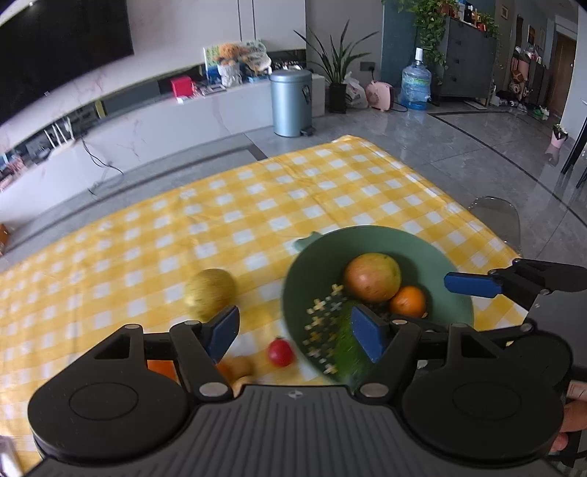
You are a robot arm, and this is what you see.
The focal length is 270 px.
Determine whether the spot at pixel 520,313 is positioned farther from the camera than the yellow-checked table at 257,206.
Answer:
No.
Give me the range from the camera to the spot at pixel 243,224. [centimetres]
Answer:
43.8 cm.
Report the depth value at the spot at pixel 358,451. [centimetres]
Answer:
4.1 cm.
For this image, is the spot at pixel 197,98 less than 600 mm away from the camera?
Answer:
No.
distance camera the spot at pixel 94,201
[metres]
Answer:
1.224 m.
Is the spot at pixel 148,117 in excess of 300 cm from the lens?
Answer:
No.
